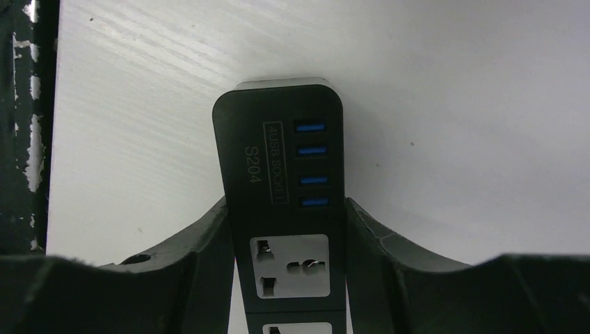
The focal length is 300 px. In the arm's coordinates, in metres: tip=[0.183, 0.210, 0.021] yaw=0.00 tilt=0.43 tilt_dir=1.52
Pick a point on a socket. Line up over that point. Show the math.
Socket: at (285, 175)
Where the gripper would land: (290, 201)
Error right in the image ≈ -0.003 m
Error up in the image ≈ 0.026 m
Image right, in the arm's axes = (cos(yaw), sin(yaw)) = (cos(0.00), sin(0.00)) = (1.000, 0.000)
Image up, in the arm's axes = (-sin(yaw), cos(yaw)) = (0.000, 1.000)
Move = error right × image right + error up × image up = -0.003 × (1.000, 0.000) + 0.026 × (0.000, 1.000) = (-0.003, 0.026) m
New position = tip + move = (0.183, 0.210) + (-0.003, 0.026) = (0.180, 0.236) m
Distance to move = √((-0.003)² + 0.026²) = 0.026 m
Lined up before the move (within 0.02 m)? 0.026 ≥ 0.02, so no
